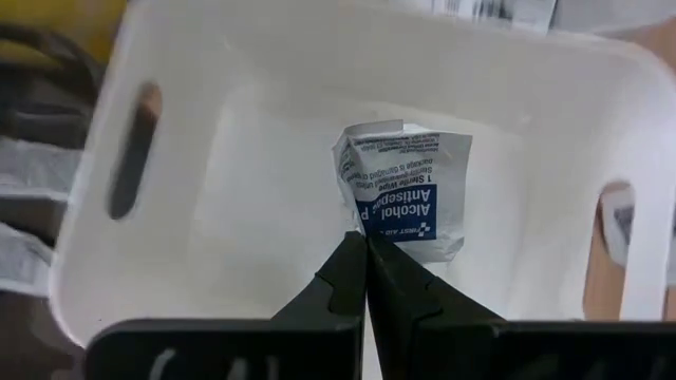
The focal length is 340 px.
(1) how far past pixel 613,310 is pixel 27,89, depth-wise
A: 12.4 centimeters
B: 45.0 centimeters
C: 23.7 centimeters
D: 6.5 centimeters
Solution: D
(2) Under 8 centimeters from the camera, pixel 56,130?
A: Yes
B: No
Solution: B
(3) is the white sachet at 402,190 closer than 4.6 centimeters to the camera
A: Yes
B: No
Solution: B
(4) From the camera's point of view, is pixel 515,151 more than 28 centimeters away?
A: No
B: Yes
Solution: A
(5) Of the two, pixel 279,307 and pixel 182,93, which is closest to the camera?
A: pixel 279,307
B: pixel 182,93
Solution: B
